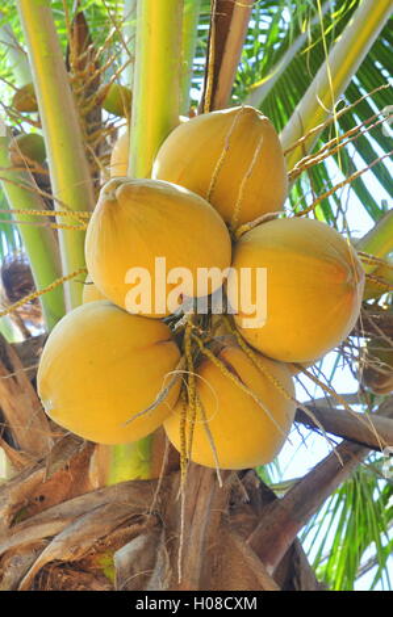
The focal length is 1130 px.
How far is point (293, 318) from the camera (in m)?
1.454
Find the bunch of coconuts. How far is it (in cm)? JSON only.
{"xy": [193, 235], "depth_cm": 144.1}
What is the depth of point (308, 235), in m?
1.480
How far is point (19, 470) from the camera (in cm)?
194.4
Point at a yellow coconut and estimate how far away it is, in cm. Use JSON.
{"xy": [295, 289], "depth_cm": 145.0}
